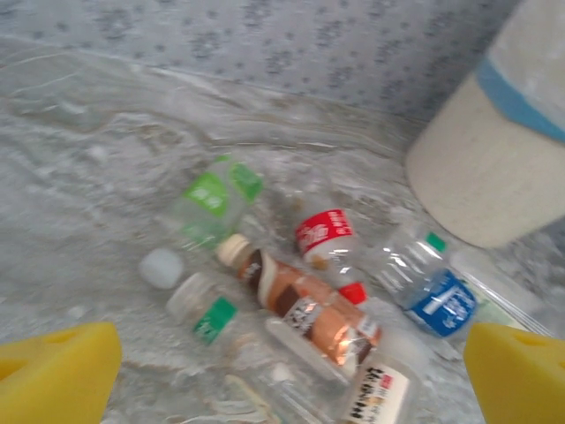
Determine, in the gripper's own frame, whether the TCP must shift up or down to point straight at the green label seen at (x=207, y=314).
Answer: down
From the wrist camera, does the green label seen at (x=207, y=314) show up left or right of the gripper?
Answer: left
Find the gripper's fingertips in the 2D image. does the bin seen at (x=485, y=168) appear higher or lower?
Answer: higher
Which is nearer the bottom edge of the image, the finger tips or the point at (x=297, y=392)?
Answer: the point at (x=297, y=392)
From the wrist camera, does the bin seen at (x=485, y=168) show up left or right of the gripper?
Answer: right
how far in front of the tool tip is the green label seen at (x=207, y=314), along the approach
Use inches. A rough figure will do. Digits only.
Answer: 5
